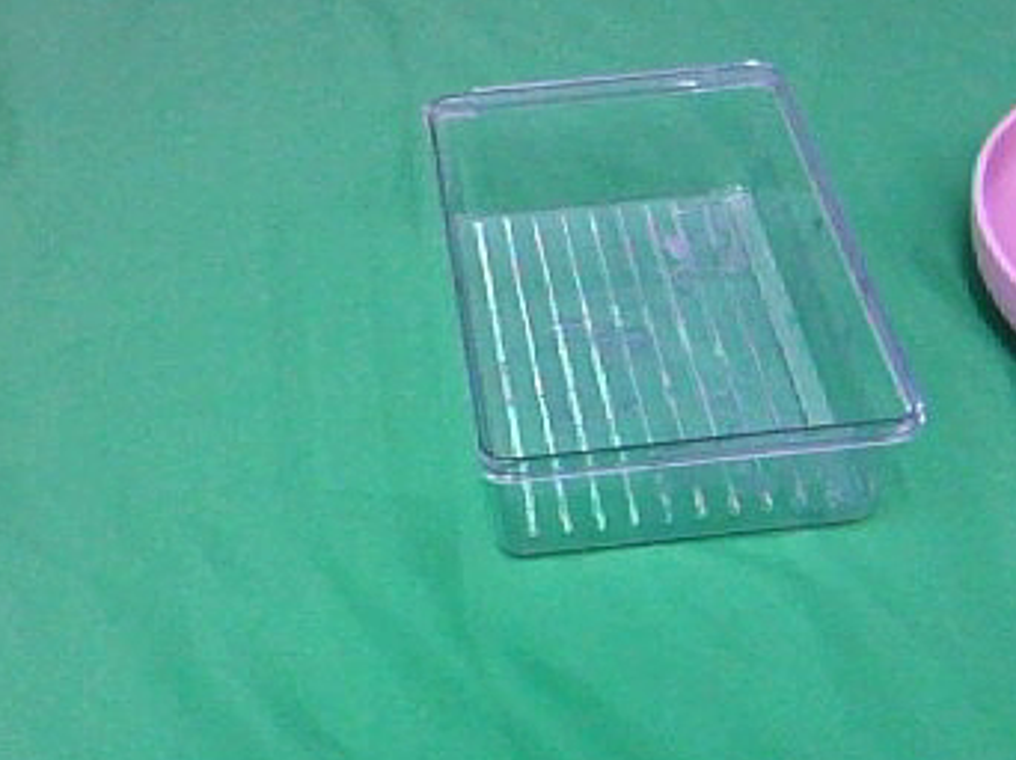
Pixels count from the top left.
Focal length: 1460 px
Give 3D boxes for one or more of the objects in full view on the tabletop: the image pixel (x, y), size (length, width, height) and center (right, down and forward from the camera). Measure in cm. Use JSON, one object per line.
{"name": "wire dish rack", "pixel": [672, 331], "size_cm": [18.7, 13.0, 4.4], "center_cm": [4.9, -2.8, 51.4]}

